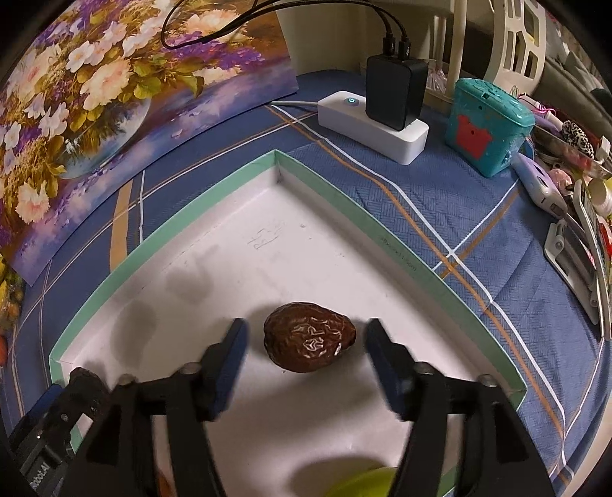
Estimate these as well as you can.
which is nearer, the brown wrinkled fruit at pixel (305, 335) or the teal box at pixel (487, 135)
The brown wrinkled fruit

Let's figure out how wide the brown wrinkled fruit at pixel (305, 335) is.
About 4.4 centimeters

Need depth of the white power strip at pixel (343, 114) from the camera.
About 19.9 centimeters

